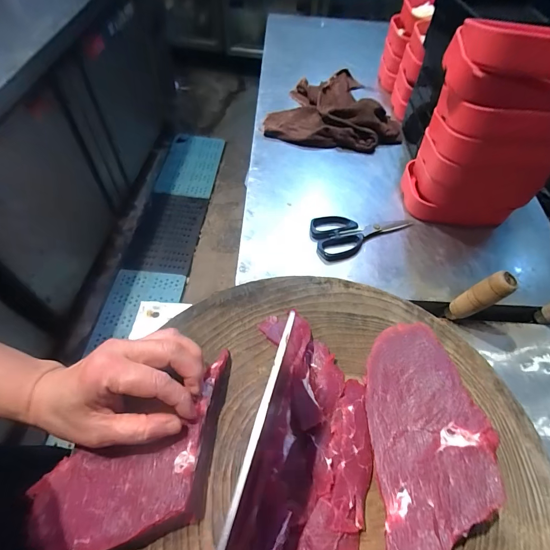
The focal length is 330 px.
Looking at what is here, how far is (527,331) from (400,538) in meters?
0.40

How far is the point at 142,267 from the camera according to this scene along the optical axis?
141.2 cm

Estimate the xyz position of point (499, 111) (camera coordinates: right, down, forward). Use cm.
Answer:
(28.3, -20.3, 42.2)

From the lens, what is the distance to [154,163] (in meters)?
1.76

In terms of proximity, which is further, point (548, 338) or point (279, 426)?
point (548, 338)

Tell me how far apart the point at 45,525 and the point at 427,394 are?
307 mm

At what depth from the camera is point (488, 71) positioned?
40.4 centimetres

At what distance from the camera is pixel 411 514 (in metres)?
0.22

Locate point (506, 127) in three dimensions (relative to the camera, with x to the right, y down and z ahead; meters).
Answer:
(0.298, -0.188, 0.428)

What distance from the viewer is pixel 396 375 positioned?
28.7cm

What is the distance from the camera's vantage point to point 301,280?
37.4 cm

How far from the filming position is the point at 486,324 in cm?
46.8

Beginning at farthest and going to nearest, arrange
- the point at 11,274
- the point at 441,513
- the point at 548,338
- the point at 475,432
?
1. the point at 11,274
2. the point at 548,338
3. the point at 475,432
4. the point at 441,513

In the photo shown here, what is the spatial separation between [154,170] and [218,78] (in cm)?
84.3

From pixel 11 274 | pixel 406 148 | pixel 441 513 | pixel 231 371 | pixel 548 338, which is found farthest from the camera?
pixel 11 274

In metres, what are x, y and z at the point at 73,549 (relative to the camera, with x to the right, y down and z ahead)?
(-0.138, 0.189, 0.213)

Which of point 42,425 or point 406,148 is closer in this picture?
point 42,425

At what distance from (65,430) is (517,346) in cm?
54.8

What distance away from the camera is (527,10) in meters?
0.55

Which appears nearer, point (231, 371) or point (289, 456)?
point (289, 456)

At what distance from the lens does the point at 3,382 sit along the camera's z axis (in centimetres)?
25.1

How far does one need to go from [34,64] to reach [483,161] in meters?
1.07

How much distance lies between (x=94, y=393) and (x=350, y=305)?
252 mm
